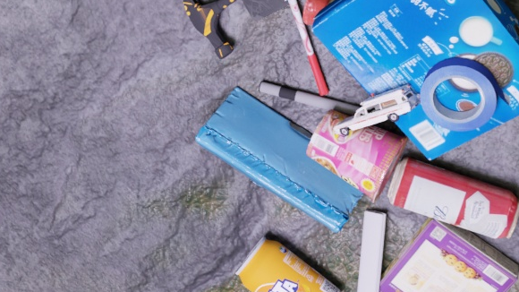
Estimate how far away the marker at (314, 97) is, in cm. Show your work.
Opposite edges: (259, 86), (355, 110)
Actual span parallel to the image plane ≈ 13.4 cm
Span in the image = sqrt((355 - 259)^2 + (110 - 86)^2) = 99 px
Focal length ≈ 820 px
Depth = focal length * actual span / span in the image = 820 * 13.4 / 99 = 111.0 cm
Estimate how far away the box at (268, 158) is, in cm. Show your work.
Opposite edges: (212, 113), (356, 203)
Actual span parallel to the image plane ≈ 23.2 cm
Span in the image = sqrt((356 - 212)^2 + (203 - 113)^2) = 170 px
Depth = focal length * actual span / span in the image = 820 * 23.2 / 170 = 111.9 cm
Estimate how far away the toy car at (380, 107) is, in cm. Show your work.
Opposite edges: (333, 127), (418, 96)
Actual span parallel to the image plane ≈ 11.0 cm
Span in the image = sqrt((418 - 333)^2 + (127 - 96)^2) = 90 px
Depth = focal length * actual span / span in the image = 820 * 11.0 / 90 = 100.2 cm
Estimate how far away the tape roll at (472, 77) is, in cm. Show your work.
Opposite edges: (419, 94), (500, 94)
Actual span parallel to the image plane ≈ 9.6 cm
Span in the image = 500 - 419 = 81 px
Depth = focal length * actual span / span in the image = 820 * 9.6 / 81 = 97.2 cm
